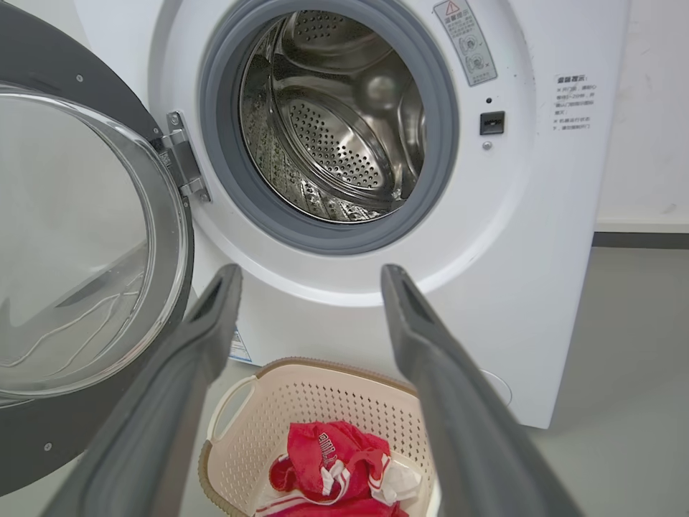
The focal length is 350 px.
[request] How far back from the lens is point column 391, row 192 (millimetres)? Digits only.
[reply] 842
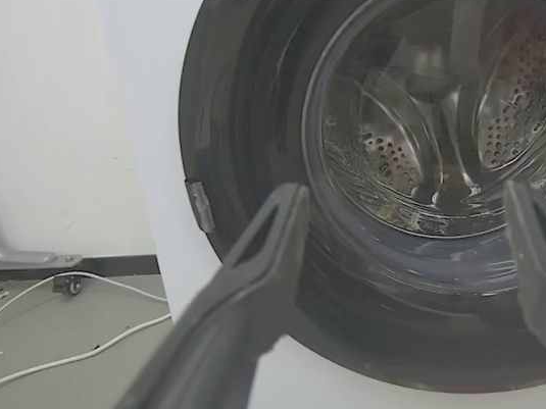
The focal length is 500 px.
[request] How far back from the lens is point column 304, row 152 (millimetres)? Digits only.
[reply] 467
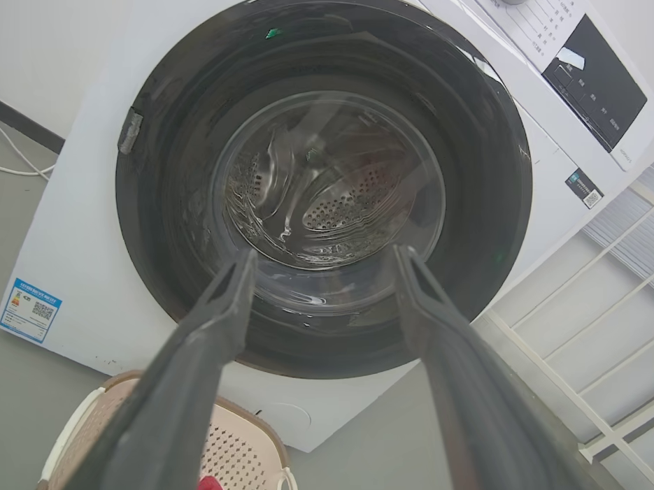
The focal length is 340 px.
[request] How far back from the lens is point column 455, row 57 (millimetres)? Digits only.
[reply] 331
